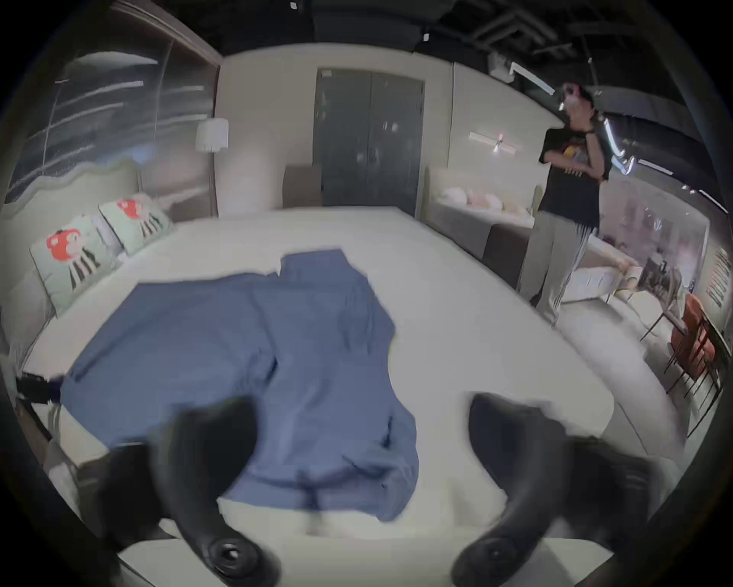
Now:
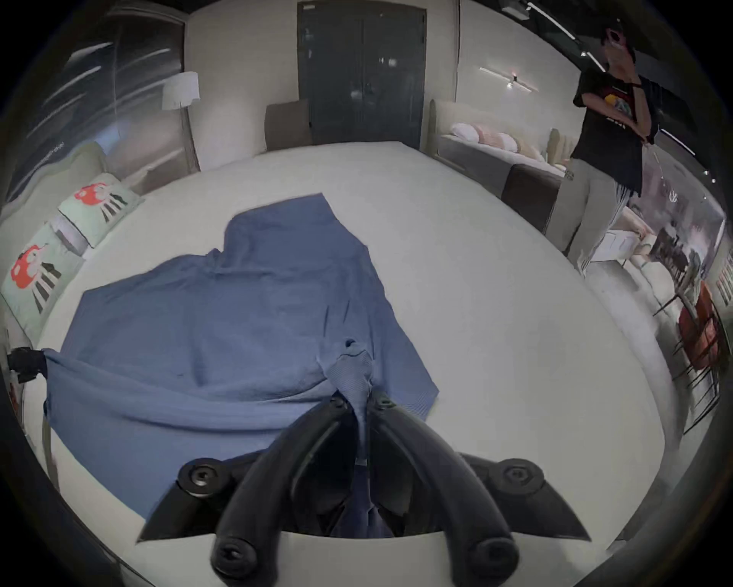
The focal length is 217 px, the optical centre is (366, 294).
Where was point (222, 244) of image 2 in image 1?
[279, 270]
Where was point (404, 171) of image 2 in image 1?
[396, 234]
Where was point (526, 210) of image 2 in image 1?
[504, 263]
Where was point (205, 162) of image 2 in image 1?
[224, 208]
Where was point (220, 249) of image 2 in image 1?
[278, 273]
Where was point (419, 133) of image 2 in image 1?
[415, 197]
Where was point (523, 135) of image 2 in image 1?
[508, 193]
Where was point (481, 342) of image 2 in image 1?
[427, 319]
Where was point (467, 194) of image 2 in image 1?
[438, 250]
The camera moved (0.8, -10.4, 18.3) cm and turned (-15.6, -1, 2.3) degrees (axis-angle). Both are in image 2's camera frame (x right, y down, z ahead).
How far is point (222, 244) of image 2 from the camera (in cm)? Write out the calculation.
Same point in image 1: (279, 270)
Lens distortion: too large to triangulate
Depth by eye ≈ 28.0 cm
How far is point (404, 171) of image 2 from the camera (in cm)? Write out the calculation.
Same point in image 1: (396, 234)
Lens distortion: too large to triangulate
Depth by eye ≈ 53.1 cm
